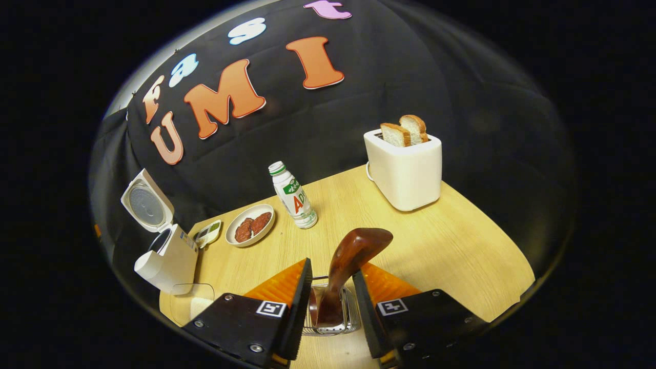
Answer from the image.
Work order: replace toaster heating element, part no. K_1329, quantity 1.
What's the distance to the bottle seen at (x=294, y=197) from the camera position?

About 14.0 inches

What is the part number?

The part number is K_1329.

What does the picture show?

It shows a gripper's view of a wooden table with a toaster, a bottle and a dish of food in front of a black backdrop with colorful letters.

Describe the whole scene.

A gripper faces a light wooden table holding a white toaster with bread in it, a white bottle, a dish of brown food and a white appliance with its lid open. A glossy brown curved object stands upright between the gripper's fingers. Behind the table, colorful letters spelling "Fast UMI" hang on a black cloth.

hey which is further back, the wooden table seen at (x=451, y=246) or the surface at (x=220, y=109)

The surface at (x=220, y=109)

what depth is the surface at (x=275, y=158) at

About 25.2 inches

